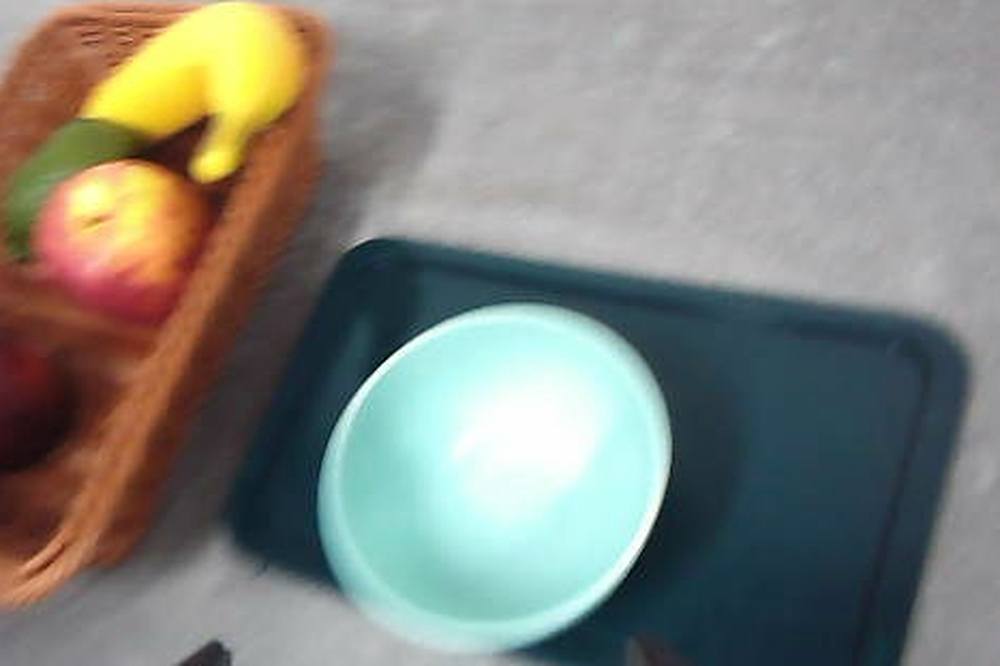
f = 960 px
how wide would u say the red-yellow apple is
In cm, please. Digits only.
7.0
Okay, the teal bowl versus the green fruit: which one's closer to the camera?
teal bowl
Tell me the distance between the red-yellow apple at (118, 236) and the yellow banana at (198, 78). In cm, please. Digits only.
8.5
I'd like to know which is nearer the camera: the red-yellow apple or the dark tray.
dark tray
